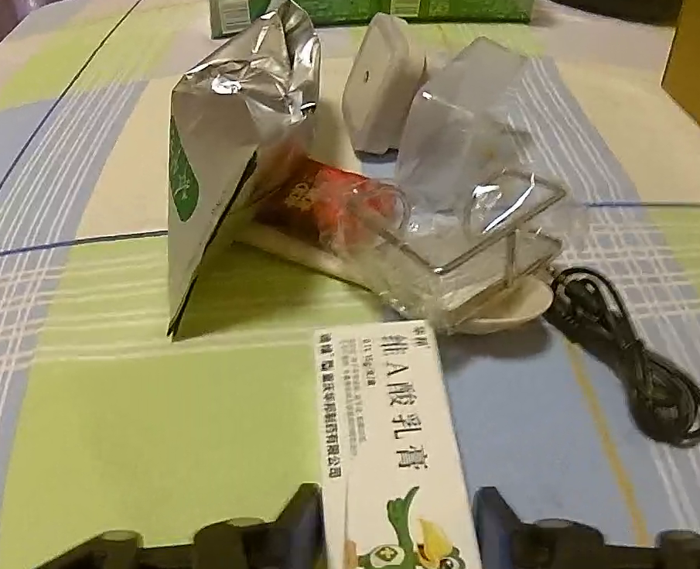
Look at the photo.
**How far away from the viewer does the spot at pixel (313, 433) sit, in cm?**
about 18.8 cm

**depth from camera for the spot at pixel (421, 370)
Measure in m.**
about 0.162 m

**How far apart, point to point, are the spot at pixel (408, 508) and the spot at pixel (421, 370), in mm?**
about 42 mm

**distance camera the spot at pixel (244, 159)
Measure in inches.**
about 7.6 in

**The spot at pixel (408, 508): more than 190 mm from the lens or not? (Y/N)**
N

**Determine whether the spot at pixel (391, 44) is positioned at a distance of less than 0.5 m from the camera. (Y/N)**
Y

